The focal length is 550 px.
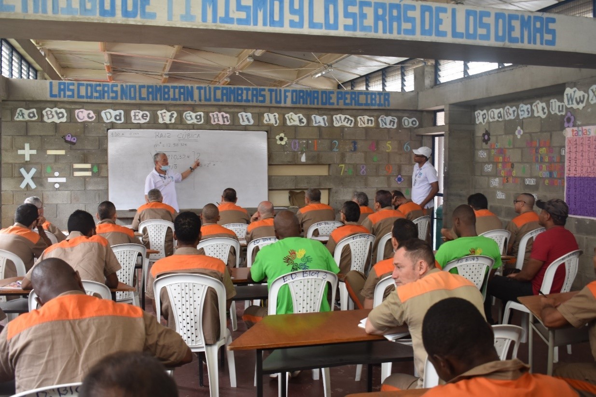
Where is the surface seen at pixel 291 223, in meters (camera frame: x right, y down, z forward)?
(-0.05, 0.17, 3.77)

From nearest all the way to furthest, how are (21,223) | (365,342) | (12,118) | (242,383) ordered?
(365,342)
(242,383)
(21,223)
(12,118)

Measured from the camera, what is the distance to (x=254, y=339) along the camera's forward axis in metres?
2.44

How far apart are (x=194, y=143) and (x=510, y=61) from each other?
4.99m

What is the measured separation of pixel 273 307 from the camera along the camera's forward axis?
3344 mm

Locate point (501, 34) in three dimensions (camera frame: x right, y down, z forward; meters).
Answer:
(1.78, -1.44, 4.86)

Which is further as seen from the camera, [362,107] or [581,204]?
[362,107]

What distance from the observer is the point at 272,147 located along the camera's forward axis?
920 centimetres

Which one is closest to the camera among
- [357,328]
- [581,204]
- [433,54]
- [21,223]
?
[357,328]

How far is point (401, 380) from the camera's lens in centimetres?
238

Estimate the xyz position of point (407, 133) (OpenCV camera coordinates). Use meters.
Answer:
(1.91, -1.13, 9.73)

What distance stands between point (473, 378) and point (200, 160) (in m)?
7.78

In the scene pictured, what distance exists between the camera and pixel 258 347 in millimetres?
2352

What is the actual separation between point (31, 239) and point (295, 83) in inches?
374

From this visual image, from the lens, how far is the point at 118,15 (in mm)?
4035

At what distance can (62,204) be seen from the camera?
8.43 meters

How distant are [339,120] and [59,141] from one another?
4.44m

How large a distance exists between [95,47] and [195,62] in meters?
1.85

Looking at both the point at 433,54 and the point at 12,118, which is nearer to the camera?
the point at 433,54

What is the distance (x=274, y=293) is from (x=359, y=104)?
21.6 feet

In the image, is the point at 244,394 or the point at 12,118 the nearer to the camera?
the point at 244,394

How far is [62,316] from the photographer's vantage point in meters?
1.88

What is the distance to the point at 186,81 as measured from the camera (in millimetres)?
14336
